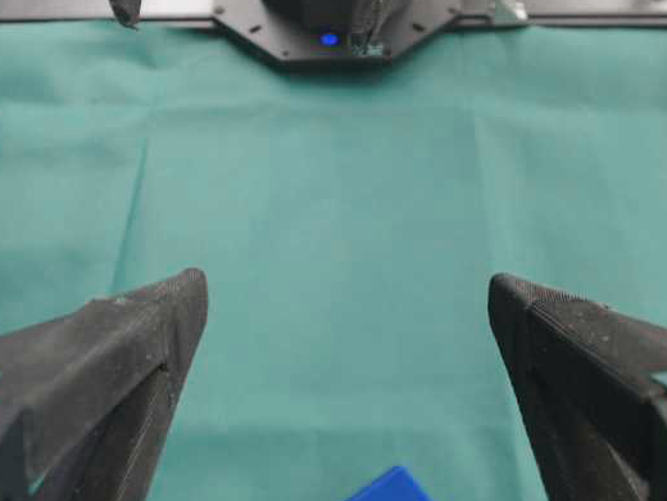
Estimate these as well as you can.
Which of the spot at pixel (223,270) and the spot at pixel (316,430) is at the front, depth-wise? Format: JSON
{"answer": "spot at pixel (316,430)"}

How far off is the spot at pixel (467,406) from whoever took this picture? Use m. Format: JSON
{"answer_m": 0.45}

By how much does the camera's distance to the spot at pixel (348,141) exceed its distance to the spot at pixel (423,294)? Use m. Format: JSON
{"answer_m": 0.08}

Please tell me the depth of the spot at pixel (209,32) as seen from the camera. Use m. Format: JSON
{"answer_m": 0.64}

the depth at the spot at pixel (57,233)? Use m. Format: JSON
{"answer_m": 0.52}

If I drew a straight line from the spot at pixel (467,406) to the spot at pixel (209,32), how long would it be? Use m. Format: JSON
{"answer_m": 0.36}

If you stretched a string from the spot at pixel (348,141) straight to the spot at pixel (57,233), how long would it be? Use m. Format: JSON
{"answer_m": 0.20}

